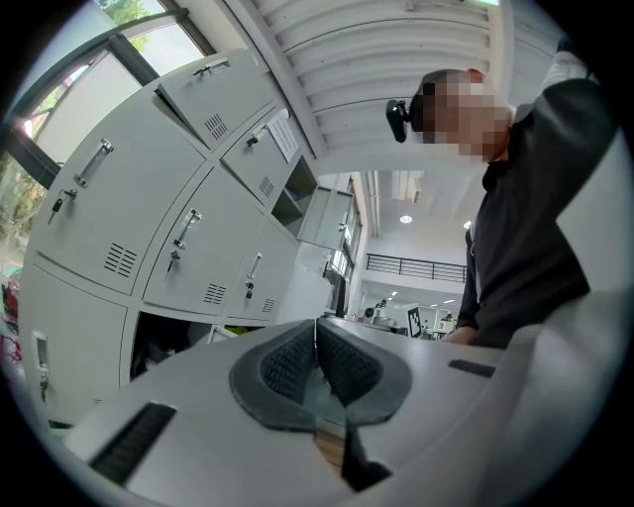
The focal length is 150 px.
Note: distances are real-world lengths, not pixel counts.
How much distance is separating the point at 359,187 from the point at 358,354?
5055 millimetres

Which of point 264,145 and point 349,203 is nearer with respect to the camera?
point 264,145

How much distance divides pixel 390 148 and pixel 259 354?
199.7 cm

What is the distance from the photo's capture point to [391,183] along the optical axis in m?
4.301

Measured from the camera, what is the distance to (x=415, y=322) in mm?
220

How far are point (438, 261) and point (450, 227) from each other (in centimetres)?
154.6

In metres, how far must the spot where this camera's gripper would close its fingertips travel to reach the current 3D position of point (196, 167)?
0.498

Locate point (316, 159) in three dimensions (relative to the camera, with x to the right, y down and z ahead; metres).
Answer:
(0.008, -1.182, 1.776)

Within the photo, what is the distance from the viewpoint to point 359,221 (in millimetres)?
5701

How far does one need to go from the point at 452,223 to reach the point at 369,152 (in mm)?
5712

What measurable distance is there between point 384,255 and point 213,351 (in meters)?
6.719

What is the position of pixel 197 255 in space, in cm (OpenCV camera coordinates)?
(-34.4, 1.7, 36.8)

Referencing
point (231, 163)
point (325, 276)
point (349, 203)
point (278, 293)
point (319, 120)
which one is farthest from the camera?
point (325, 276)

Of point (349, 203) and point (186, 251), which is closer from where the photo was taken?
point (186, 251)

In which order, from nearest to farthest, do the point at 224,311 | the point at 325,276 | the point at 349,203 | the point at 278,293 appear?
1. the point at 224,311
2. the point at 278,293
3. the point at 349,203
4. the point at 325,276

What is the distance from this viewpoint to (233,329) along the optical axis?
0.640 meters

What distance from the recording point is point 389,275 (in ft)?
19.040

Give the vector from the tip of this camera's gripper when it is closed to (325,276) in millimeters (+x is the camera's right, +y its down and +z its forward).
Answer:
(150, 391, 2339)

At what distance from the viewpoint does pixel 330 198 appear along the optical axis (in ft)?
3.105

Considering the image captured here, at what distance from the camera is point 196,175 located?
329mm

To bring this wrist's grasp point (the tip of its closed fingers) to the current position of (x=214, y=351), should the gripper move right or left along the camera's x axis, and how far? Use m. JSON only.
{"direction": "left", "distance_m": 0.061}

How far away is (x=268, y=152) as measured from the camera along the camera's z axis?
54.8cm

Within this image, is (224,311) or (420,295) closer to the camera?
(224,311)

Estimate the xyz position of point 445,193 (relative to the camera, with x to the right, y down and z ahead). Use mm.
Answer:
(4202, -1843, 3780)

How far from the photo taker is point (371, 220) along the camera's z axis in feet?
19.499

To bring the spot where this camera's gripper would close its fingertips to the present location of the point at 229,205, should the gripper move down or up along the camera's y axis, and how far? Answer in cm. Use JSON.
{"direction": "up", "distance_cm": 20.2}
